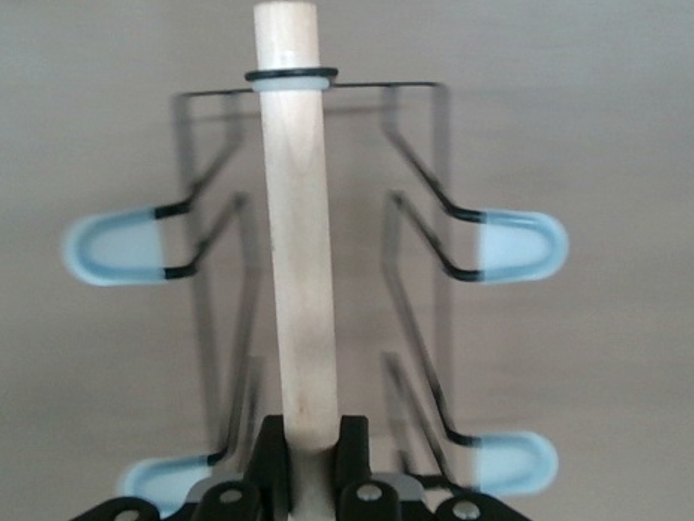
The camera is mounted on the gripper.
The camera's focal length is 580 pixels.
(1) Who is nearer to the camera, the rod at (294, 239) or the surface at (364, 435)?
Solution: rod at (294, 239)
(2) What's the camera depth reading for the surface at (224, 100)? Report lengths in centimetres. Roughly is fine. Just the number.
Solution: 37
(3) Looking at this photo, what's the depth of the surface at (106, 114)? Report lengths in centimetres. Roughly is fine. Just the number.
Solution: 38
(4) For this image, determine the depth of the surface at (48, 284). Report lengths in centimetres. Roughly is fine. Just the number.
Solution: 41
(5) Guess how far the surface at (412, 275) is from the lens. Report lengths in centimetres. Roughly is fine. Just the number.
Solution: 40
(6) If I'm looking through this camera, how far away is the surface at (466, 379)? Report lengths in centimetres. Roughly is fine. Just the number.
Solution: 42
